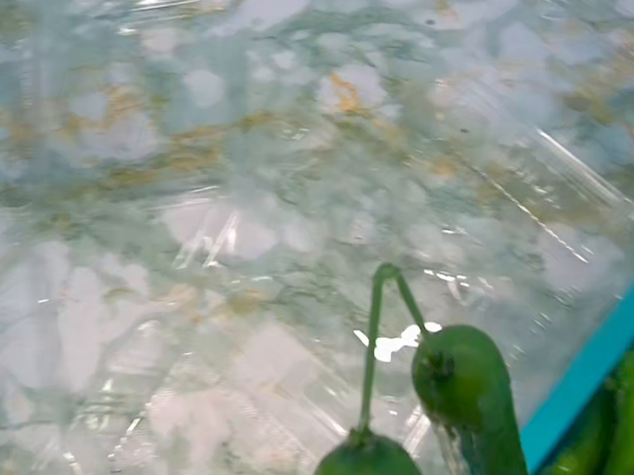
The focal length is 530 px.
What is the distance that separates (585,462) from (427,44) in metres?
0.274

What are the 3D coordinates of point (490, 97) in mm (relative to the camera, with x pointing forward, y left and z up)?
(365, -123, 92)

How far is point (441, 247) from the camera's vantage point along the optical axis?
34.5 cm

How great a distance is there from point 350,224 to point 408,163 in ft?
0.185

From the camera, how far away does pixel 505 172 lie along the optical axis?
35.0 centimetres

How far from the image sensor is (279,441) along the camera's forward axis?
332mm

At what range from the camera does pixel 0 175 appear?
0.411m

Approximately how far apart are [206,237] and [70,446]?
15.3 centimetres

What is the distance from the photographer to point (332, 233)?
0.359 metres

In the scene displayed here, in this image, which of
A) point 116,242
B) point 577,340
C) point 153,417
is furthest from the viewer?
point 116,242

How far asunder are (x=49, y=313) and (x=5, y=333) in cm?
3.3

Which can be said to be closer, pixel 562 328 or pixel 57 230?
pixel 562 328

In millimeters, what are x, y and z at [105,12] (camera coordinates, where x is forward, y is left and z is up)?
(434, 168, 170)

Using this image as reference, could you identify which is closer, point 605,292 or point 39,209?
point 605,292

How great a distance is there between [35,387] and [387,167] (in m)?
0.276

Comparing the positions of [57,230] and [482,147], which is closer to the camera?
[482,147]

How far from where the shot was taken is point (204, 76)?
1.330 ft

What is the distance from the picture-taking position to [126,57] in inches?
16.53

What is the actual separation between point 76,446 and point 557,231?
0.337m

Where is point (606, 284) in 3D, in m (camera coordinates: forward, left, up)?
(0.322, -0.182, -0.028)

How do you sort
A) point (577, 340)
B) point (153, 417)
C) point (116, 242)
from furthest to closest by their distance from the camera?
point (116, 242), point (153, 417), point (577, 340)

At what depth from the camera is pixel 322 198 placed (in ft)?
1.201

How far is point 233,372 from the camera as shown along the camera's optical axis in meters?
0.347
